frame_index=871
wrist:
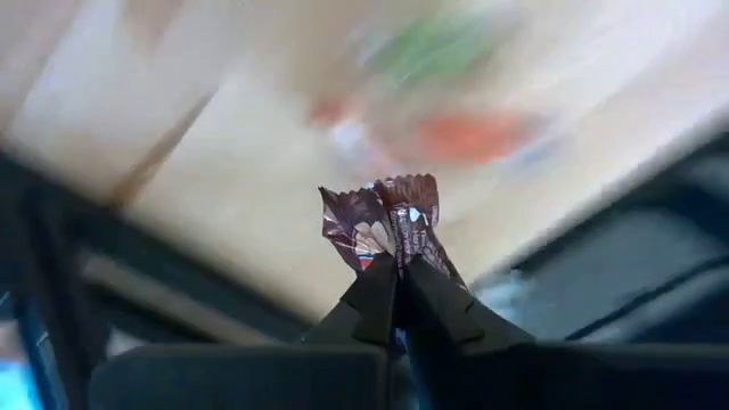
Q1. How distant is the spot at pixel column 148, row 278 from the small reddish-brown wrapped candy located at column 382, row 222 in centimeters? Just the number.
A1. 16.9

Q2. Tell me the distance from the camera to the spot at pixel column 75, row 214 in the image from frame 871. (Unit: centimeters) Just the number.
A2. 18.3

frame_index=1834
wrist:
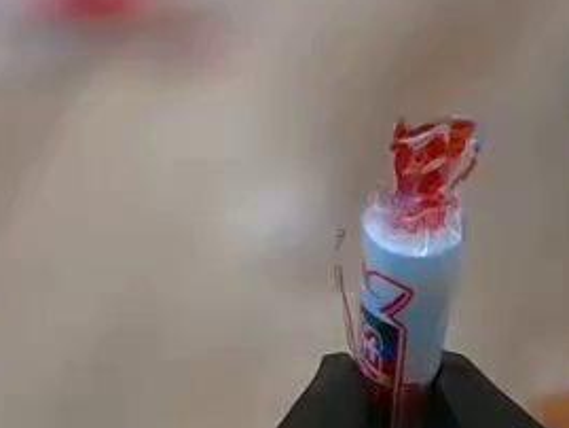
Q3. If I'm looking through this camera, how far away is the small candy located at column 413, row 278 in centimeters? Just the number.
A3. 8.0

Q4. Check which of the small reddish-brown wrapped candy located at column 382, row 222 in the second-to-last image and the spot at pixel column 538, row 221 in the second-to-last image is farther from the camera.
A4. spot at pixel column 538, row 221 in the second-to-last image

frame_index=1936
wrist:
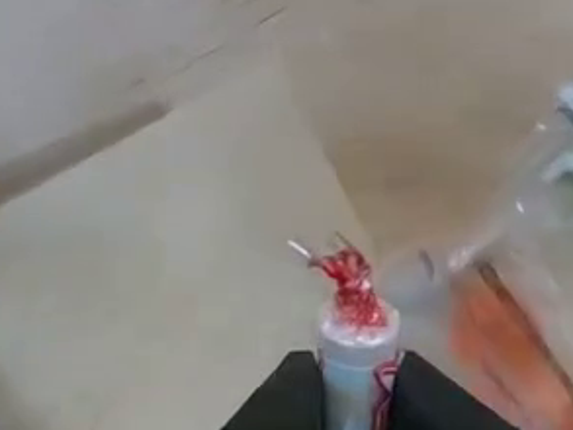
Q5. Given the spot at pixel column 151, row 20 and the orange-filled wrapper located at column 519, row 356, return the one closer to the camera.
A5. spot at pixel column 151, row 20

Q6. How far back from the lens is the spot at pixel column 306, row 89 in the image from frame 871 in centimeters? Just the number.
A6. 17.2

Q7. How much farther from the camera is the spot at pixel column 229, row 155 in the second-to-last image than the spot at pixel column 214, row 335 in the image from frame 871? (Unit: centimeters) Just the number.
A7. 3.6

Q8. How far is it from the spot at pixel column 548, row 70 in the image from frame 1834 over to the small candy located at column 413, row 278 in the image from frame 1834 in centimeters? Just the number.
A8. 26.6

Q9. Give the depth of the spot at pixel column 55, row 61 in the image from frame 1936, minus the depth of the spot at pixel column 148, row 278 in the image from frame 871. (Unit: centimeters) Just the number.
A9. -8.6

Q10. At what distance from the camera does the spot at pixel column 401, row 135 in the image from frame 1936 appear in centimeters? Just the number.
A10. 12.4

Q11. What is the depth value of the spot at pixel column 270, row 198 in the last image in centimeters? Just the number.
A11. 13.1

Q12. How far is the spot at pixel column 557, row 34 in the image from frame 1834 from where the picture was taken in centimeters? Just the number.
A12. 31.7

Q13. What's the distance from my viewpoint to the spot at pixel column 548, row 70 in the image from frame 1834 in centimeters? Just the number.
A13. 31.3

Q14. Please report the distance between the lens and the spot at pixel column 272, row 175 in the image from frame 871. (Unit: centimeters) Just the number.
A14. 19.5

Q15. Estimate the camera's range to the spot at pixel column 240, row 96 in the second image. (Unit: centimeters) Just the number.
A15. 27.7

